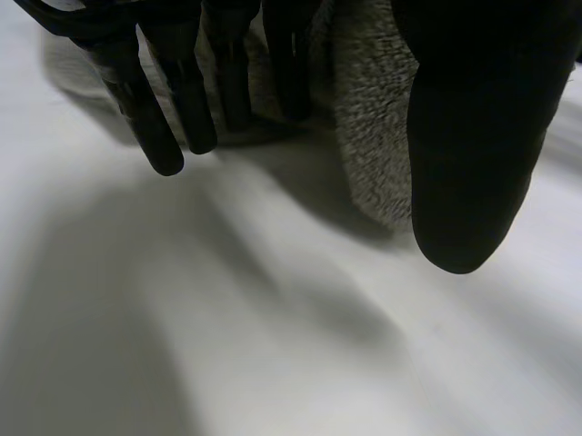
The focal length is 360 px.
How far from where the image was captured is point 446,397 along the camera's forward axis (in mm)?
208

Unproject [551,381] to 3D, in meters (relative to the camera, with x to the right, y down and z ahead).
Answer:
(0.159, 0.098, 0.217)

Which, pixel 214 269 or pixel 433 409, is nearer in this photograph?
pixel 433 409

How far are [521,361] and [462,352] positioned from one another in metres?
0.037

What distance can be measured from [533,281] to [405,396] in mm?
134

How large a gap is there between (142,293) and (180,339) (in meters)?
0.043

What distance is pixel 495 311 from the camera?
0.796ft

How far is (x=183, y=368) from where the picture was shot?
0.210 m

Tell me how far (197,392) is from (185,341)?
1.28 inches

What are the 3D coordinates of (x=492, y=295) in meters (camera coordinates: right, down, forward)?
(0.141, 0.053, 0.249)

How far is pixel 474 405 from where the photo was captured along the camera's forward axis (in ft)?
0.678

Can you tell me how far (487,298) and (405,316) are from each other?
0.063 metres

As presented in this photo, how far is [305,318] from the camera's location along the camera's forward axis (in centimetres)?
23.3

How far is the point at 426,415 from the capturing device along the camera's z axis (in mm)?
202

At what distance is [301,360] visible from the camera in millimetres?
217

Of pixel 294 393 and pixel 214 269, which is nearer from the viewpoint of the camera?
pixel 294 393

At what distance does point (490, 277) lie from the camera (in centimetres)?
25.8

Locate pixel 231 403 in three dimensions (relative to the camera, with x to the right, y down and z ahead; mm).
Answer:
(-34, 103, 200)

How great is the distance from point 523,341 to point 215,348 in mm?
198

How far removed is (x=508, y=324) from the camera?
0.237 metres
